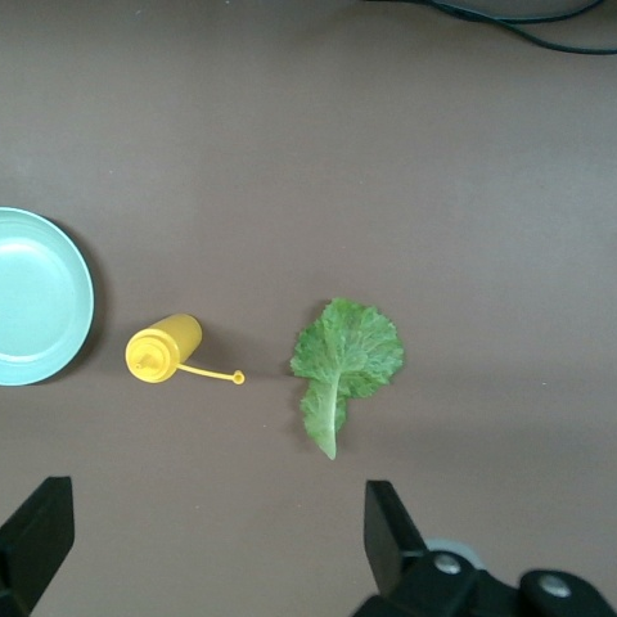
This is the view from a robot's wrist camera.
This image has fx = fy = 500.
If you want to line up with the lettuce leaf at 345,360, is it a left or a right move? Right
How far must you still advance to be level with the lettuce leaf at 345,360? 15.0 inches
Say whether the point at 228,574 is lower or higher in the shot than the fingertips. Lower
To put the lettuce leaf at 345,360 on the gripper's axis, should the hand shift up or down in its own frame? Down
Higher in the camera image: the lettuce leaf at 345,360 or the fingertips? The lettuce leaf at 345,360
